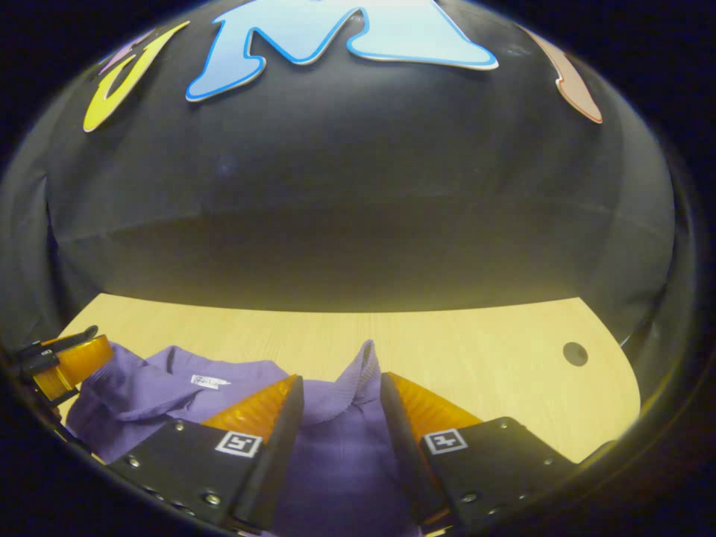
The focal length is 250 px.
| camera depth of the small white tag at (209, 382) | 19.8 centimetres |
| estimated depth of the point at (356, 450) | 14.3 centimetres |
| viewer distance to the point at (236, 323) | 30.0 centimetres |
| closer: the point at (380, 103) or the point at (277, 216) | The point at (380, 103) |
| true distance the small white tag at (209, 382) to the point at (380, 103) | 36.7 centimetres |
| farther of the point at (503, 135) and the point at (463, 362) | The point at (463, 362) |
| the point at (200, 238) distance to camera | 26.0 centimetres |
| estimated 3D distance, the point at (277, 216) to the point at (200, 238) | 11.8 centimetres |
